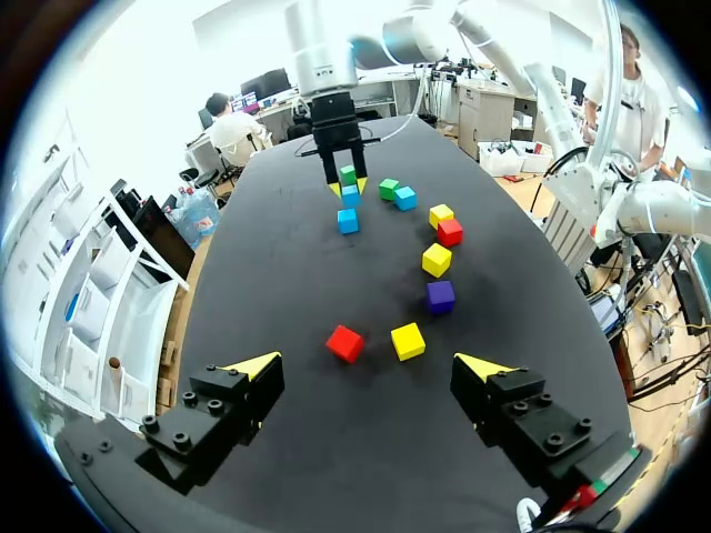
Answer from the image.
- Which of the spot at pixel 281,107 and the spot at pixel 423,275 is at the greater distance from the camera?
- the spot at pixel 281,107
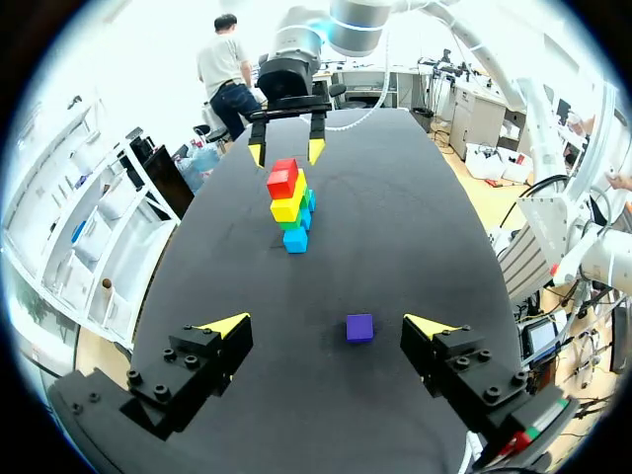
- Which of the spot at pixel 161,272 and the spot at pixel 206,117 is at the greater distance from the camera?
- the spot at pixel 206,117
